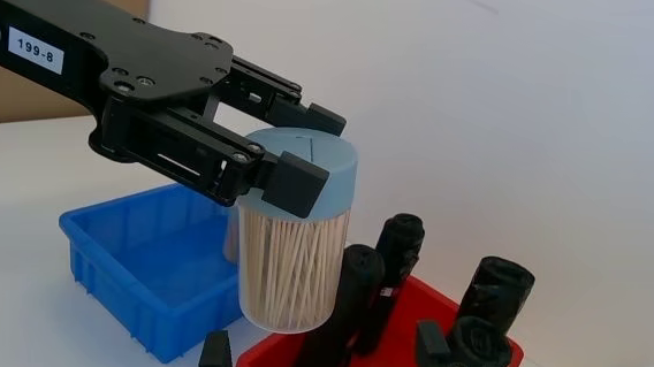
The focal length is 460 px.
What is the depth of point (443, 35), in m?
0.52
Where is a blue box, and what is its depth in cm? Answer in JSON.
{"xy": [146, 249], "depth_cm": 53.3}
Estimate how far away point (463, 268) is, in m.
0.57
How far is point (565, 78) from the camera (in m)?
0.45
